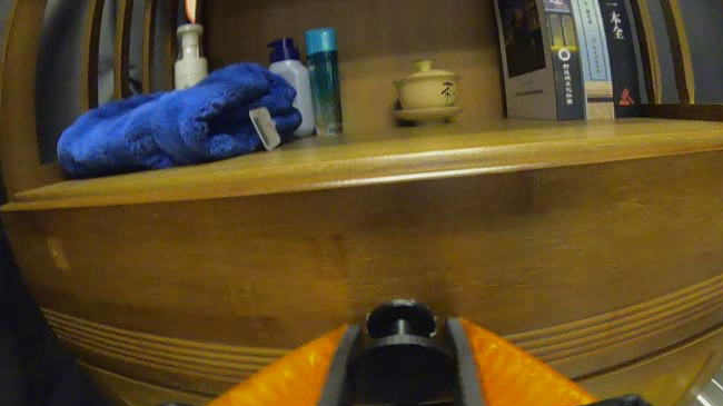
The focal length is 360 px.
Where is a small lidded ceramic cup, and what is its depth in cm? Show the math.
Pixel: (427, 91)
Edge pixels: (397, 94), (459, 89)
Apparent size = √((459 − 397)² + (94 − 89)²) = 62 px
Physical size ≈ 7.6 cm
Distance from the camera = focal length × physical size ÷ apparent size = 360 × 7.6 ÷ 62 = 44.1 cm
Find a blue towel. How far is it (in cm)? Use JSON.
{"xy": [175, 122], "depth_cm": 18.9}
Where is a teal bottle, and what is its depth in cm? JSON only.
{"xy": [324, 80], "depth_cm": 42.3}
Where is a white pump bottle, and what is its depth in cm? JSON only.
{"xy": [190, 58], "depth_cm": 39.0}
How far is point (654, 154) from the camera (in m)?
0.150
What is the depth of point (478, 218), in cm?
15.1
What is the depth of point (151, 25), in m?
0.322
